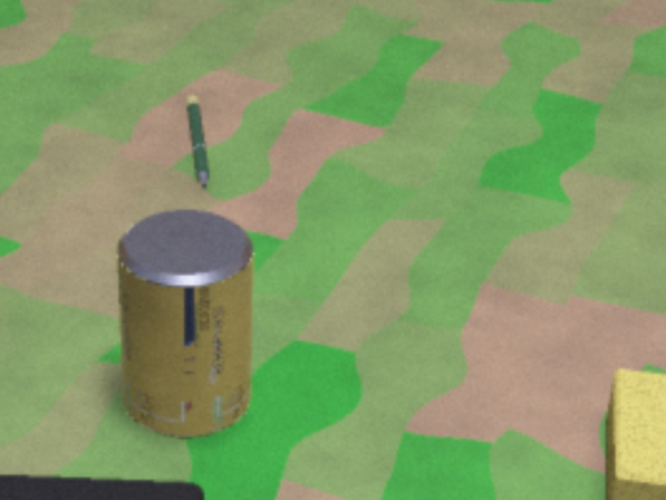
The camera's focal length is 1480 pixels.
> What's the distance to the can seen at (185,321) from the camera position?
78.0 centimeters
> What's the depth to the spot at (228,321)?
79.2 centimeters
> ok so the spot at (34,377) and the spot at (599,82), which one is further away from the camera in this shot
The spot at (599,82)
